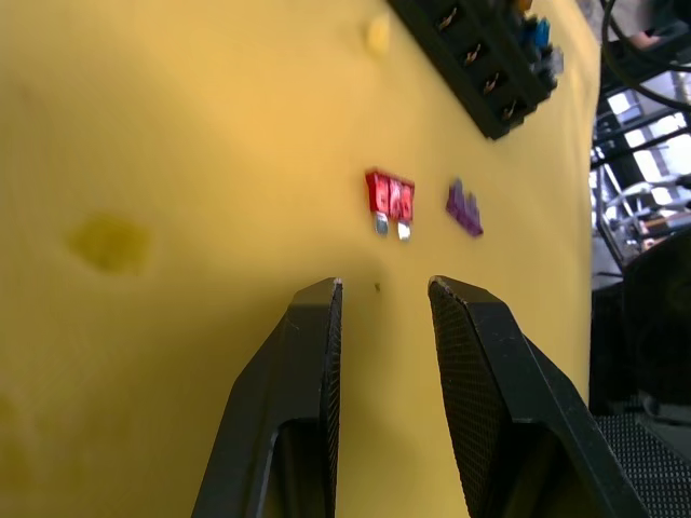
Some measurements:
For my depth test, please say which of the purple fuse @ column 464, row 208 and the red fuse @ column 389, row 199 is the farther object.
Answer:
The purple fuse
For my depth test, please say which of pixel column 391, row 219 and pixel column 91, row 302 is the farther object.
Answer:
Pixel column 391, row 219
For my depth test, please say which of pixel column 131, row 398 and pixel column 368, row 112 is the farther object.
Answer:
Pixel column 368, row 112
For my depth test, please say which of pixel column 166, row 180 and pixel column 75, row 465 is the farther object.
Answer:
Pixel column 166, row 180
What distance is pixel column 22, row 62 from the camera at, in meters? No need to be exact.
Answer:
0.08 meters
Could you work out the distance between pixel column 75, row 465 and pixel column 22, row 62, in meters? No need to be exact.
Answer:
0.07 meters
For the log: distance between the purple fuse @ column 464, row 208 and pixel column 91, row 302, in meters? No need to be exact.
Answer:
0.12 meters
